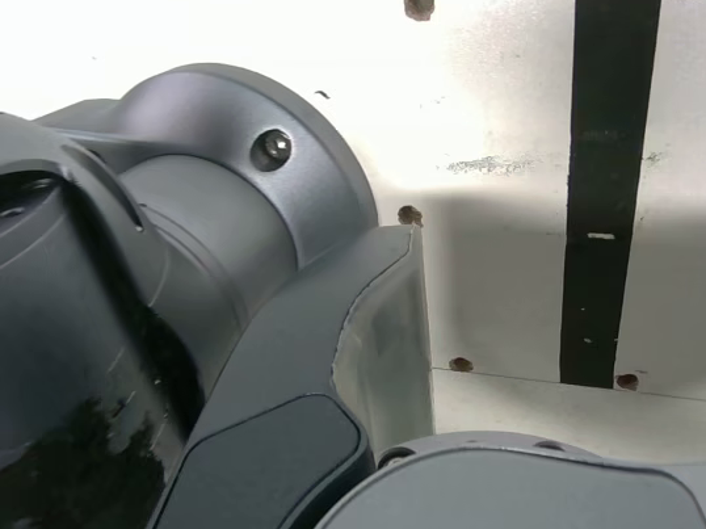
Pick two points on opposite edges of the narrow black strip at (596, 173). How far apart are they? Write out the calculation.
True size ≈ 2.0 cm
Edge pixels: (568, 172), (639, 175)
Apparent size = sqrt((639 - 568)^2 + (175 - 172)^2) = 71 px
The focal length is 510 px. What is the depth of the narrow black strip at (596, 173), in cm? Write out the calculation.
Depth = focal length * true size / apparent size = 510 * 2.0 / 71 = 14.4 cm
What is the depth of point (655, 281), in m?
0.166
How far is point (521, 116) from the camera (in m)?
0.147
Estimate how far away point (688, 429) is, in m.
0.199
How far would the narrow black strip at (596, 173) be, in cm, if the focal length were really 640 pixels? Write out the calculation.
Depth = focal length * true size / apparent size = 640 * 2.0 / 71 = 18.0 cm
